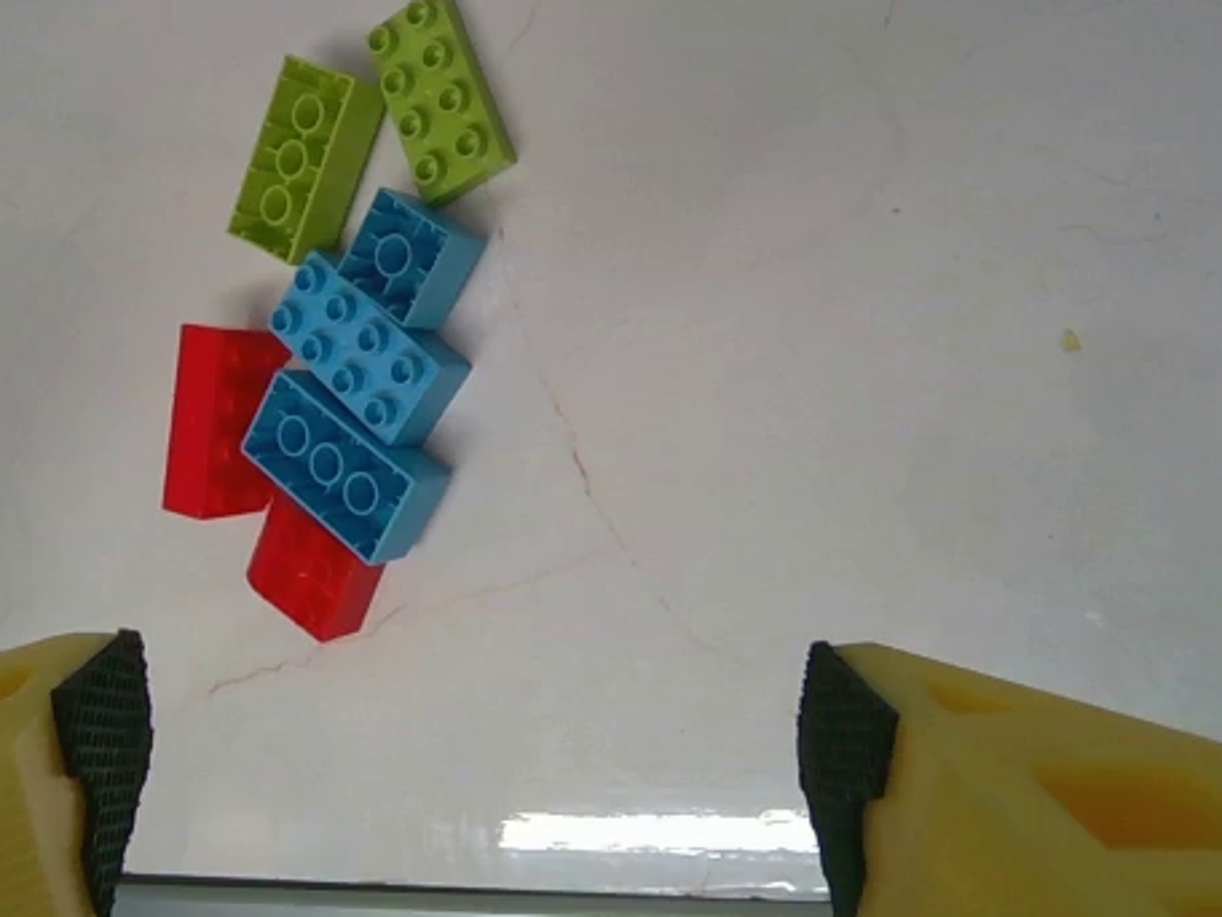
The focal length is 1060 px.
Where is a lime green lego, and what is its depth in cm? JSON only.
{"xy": [440, 100], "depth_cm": 32.5}
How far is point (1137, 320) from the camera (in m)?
0.236
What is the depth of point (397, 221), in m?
0.326
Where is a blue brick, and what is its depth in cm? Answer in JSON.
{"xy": [408, 258], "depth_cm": 31.7}
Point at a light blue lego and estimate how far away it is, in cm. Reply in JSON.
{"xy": [373, 494], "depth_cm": 33.0}
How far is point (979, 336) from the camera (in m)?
0.253
